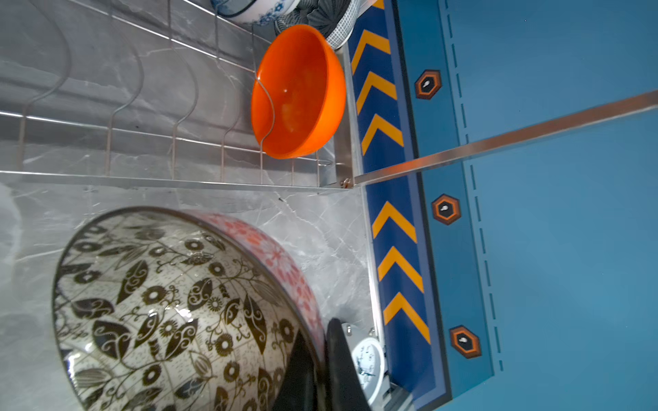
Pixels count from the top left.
Operator: Compute the depth of the black-and-white leaf-patterned bowl seen at [170, 312] in camera coordinates.
Robot: 12.3 centimetres
Operator: How far back from the lens is the spot at pixel [496, 186]?
Robot: 32.6 centimetres
Operator: Does the camera see the spot at pixel [434, 50] from a shorter distance than the spot at pixel [589, 197]?
Robot: nope
Operator: If you measured from the camera, how much farther would the spot at pixel [413, 331] be than the spot at pixel [595, 65]?
Robot: 17.6 centimetres
